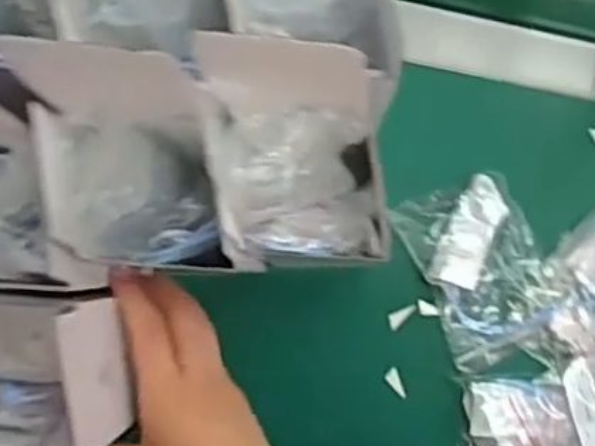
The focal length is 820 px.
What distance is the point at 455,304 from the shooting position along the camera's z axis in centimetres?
54.6

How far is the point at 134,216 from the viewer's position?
0.413 meters

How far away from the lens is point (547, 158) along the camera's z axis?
22.84 inches

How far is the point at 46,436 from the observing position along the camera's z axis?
419mm

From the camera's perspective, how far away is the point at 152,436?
0.451 metres

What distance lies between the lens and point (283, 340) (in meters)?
0.578

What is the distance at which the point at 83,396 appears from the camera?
1.281ft

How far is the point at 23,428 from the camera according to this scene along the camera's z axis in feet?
1.381
